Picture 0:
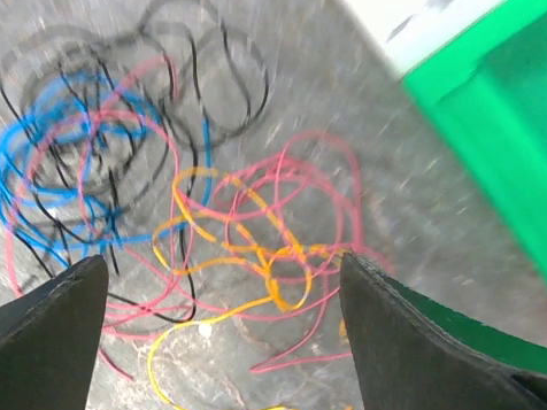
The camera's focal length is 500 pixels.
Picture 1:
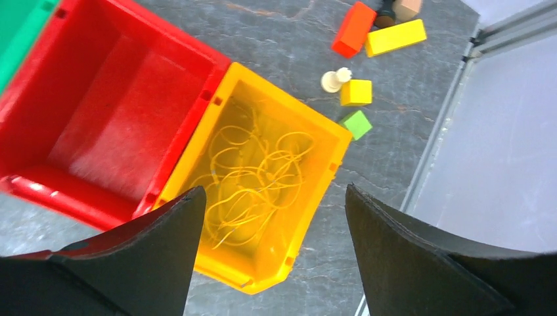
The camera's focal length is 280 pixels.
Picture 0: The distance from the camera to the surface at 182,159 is 241 mm.
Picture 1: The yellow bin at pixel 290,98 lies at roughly 235 mm from the camera.
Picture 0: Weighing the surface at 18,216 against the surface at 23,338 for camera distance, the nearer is the surface at 23,338.
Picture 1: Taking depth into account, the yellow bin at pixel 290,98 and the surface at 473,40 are 325 mm apart.
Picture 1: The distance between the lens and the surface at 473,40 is 390 mm.
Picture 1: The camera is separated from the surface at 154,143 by 282 mm.
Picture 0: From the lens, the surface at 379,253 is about 243 mm away.
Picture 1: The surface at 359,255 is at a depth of 127 mm.
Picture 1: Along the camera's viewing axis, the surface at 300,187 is 268 mm out.
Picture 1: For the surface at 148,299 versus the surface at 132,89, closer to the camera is the surface at 148,299.
